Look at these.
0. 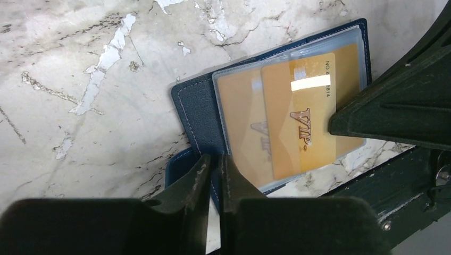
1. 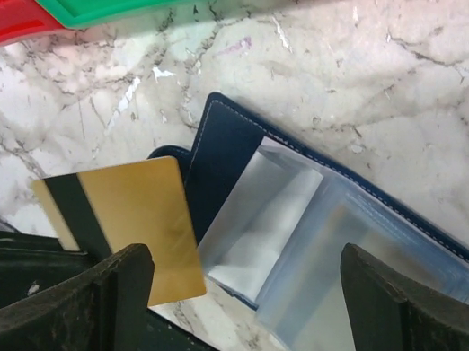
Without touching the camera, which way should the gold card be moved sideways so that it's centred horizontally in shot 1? Right
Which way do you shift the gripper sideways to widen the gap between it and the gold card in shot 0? Left
